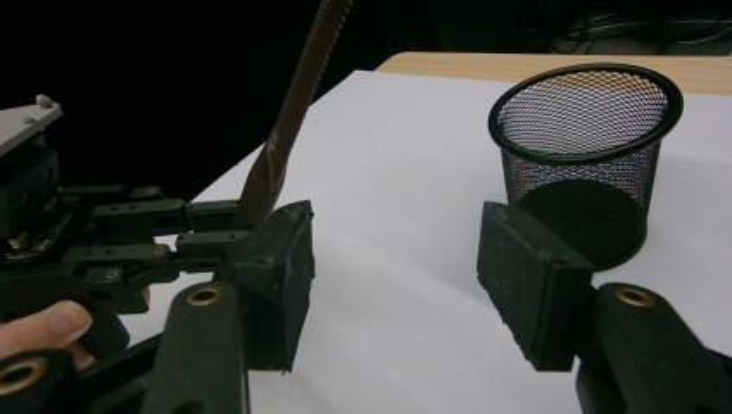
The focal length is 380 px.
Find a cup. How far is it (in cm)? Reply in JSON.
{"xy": [580, 123], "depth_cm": 22.9}
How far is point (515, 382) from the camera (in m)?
0.21
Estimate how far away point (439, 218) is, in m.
0.31
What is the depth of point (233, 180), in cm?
47.7
